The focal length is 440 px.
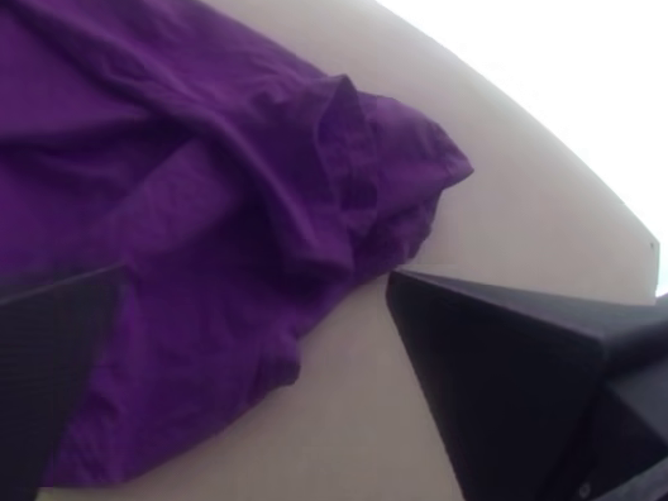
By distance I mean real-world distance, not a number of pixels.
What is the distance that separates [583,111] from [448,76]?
338 millimetres

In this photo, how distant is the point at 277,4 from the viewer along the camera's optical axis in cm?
38.7

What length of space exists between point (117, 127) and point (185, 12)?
149mm

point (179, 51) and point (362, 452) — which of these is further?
point (179, 51)

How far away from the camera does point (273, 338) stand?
25.3 cm

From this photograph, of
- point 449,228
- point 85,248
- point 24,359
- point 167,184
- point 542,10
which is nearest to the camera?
point 24,359

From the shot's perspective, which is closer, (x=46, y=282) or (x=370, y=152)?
(x=46, y=282)

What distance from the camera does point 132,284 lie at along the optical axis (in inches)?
8.61

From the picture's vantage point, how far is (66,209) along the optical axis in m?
0.248

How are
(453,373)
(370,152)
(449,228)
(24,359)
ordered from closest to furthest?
(24,359) < (453,373) < (370,152) < (449,228)

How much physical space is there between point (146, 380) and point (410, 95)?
33.1 cm

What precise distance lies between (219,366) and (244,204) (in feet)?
0.335

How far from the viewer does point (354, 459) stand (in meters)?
0.263

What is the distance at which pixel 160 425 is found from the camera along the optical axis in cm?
21.5

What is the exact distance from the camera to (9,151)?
228mm

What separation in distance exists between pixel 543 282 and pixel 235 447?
0.287m

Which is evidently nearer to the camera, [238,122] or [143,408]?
[143,408]

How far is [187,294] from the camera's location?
10.06 inches

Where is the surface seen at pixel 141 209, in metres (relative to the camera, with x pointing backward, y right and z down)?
(-0.231, -0.110, -0.021)

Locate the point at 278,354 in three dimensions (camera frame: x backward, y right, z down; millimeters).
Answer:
(-249, -30, 62)

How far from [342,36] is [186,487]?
16.05 inches

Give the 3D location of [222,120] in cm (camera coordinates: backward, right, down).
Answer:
(-27.1, -7.3, -8.5)

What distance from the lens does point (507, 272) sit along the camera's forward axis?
1.164 feet
